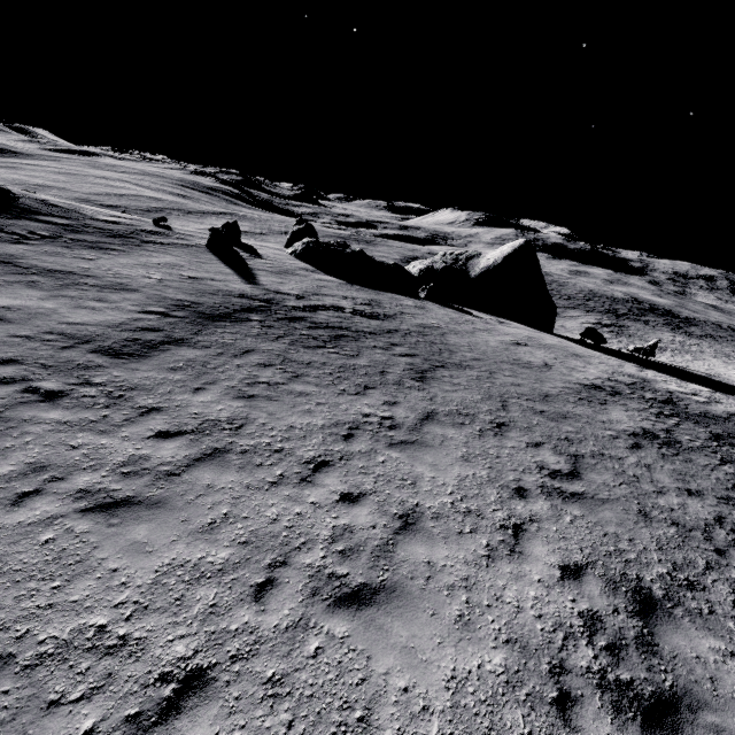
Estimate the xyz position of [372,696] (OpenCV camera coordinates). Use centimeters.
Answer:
(6, 385, 430)

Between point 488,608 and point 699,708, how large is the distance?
2.79 metres

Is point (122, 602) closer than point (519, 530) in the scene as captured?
Yes

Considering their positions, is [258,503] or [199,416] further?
[199,416]

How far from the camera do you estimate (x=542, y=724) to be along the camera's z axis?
437 cm

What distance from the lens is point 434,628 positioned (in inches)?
203

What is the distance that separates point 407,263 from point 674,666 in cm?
6476

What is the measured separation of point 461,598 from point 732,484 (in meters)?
10.0

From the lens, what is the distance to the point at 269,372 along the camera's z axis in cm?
1109

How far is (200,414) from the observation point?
862cm

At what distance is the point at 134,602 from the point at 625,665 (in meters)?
6.75

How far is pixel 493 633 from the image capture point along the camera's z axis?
5.25 m

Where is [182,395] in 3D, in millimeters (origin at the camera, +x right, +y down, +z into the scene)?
(-4625, 702, 9164)

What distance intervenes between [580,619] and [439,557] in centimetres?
226

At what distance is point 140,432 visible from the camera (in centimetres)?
766

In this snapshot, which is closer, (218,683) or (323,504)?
(218,683)

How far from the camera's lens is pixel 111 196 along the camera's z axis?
72188mm

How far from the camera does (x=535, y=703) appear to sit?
14.9ft

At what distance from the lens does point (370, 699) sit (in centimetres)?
426

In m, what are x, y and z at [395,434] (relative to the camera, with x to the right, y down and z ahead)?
(0.72, 1.72, 9.42)

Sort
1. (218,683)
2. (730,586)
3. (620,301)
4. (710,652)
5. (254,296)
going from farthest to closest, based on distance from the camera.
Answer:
(620,301), (254,296), (730,586), (710,652), (218,683)

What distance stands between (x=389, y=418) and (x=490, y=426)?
10.1 feet

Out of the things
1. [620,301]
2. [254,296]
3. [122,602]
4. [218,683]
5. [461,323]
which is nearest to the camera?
[218,683]
